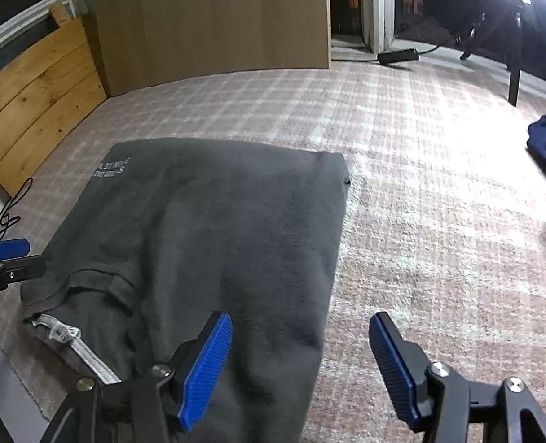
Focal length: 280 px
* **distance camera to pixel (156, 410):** 0.053 m
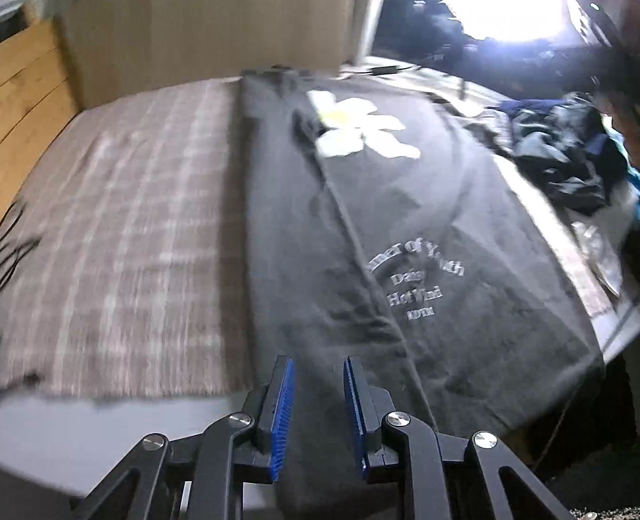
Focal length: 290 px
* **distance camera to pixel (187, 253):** 0.204 m
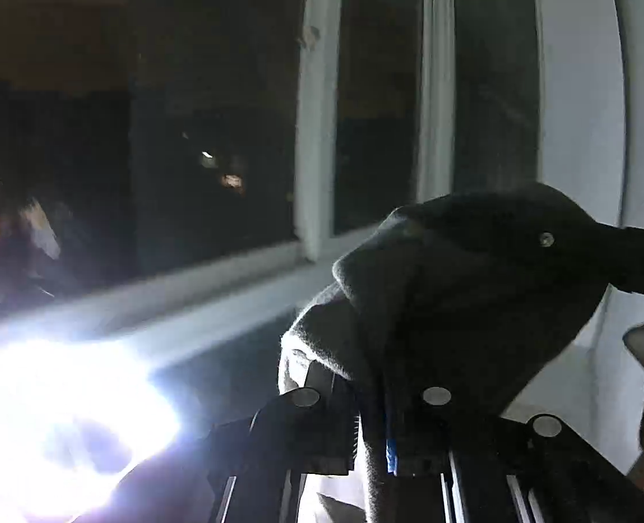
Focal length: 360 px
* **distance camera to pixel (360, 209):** 0.901 m
